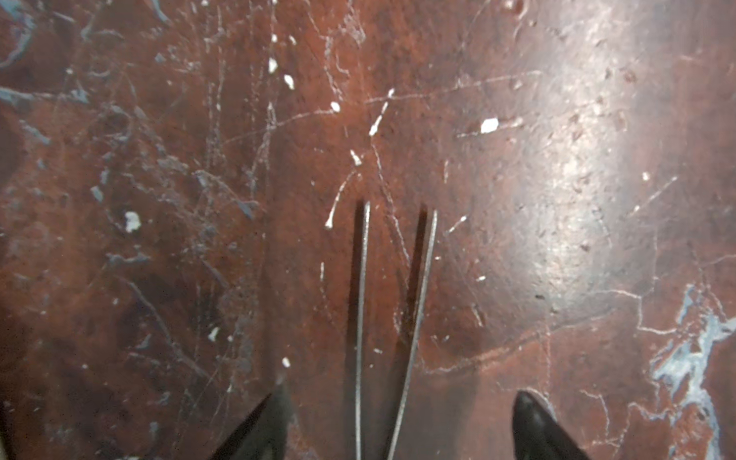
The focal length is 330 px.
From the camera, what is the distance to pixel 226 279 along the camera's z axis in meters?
0.114

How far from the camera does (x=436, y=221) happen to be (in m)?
0.102

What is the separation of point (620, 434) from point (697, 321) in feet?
0.148

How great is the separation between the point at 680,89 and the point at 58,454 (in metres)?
0.239

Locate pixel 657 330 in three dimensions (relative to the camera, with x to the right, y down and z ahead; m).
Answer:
(0.095, 0.031, 0.101)

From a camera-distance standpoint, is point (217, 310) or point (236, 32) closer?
point (236, 32)

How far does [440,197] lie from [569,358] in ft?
0.221

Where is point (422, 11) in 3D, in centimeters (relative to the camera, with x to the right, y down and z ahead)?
(1.5, -5.6, 8.9)

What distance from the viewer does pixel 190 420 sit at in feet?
0.422

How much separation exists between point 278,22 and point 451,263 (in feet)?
0.272

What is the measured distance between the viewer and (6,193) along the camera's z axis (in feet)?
0.381

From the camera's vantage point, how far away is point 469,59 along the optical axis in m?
0.091

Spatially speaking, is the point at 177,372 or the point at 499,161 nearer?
the point at 499,161

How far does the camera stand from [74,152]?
0.363 feet

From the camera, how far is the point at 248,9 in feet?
0.312

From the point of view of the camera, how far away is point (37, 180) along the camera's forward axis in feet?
0.374

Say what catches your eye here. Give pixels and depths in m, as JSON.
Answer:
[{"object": "table", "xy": [595, 130], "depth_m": 0.090}]

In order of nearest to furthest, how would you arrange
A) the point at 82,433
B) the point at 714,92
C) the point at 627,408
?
the point at 714,92, the point at 627,408, the point at 82,433
